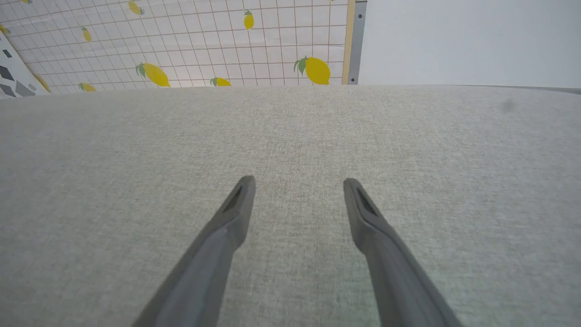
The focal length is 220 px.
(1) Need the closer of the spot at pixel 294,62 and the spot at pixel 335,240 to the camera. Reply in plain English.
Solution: Closer: the spot at pixel 335,240
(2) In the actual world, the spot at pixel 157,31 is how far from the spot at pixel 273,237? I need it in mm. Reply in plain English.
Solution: My estimate is 855 mm.
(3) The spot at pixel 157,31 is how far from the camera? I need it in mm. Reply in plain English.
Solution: It's 701 mm away.
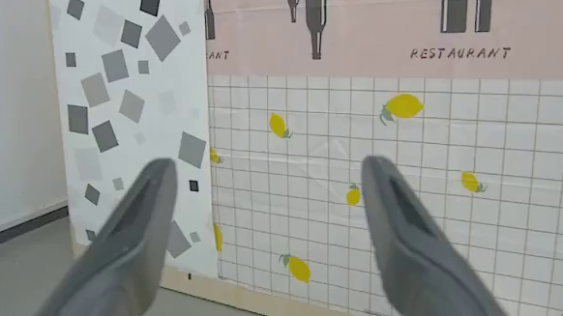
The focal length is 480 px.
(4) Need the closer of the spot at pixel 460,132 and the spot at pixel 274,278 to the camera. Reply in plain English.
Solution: Closer: the spot at pixel 460,132
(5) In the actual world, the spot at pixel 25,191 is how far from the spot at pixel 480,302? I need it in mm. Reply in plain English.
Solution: My estimate is 1905 mm.
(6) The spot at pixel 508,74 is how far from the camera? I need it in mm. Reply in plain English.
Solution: It's 858 mm away.
